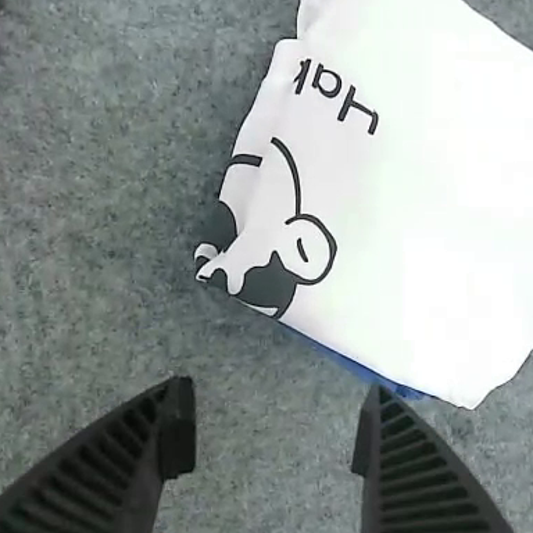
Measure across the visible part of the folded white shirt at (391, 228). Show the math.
True size: about 15.4 cm
Opposite edges: (336, 352), (485, 19)
Apparent size = sqrt((485 - 336)^2 + (352 - 19)^2) = 365 px
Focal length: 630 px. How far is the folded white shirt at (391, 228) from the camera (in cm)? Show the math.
Distance = focal length * true size / apparent size = 630 * 15.4 / 365 = 26.6 cm
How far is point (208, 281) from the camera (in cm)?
23.8
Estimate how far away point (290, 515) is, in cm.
29.2
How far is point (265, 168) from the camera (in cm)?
24.8
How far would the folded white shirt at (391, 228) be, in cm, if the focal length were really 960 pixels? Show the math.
Distance = focal length * true size / apparent size = 960 * 15.4 / 365 = 40.5 cm
